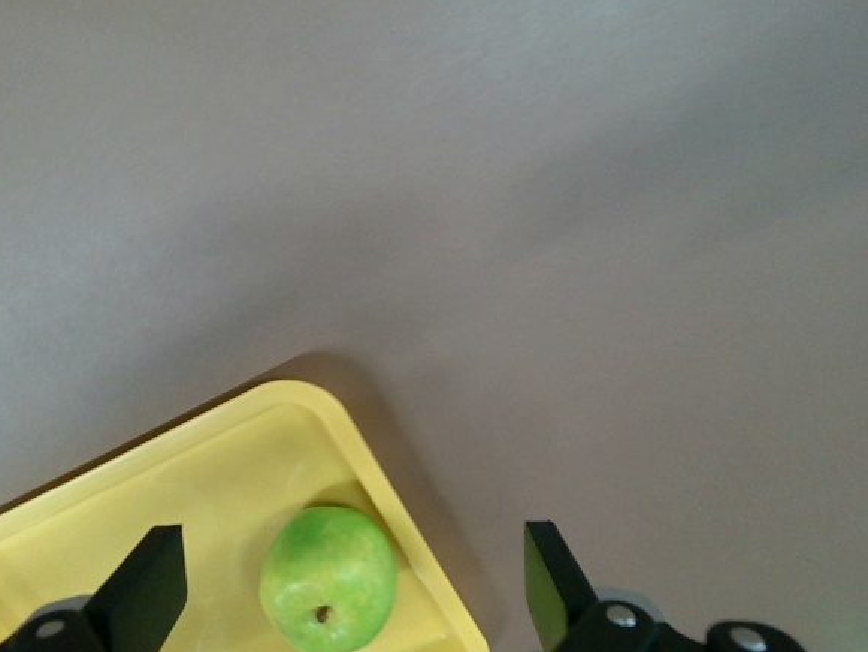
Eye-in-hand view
right of the claw: the green apple near x=327, y=576? No.
Are my fingertips within 360 millimetres of the tray near x=278, y=449? Yes.
how far till the fingertips are even with the green apple near x=327, y=576 Close to 145 millimetres.
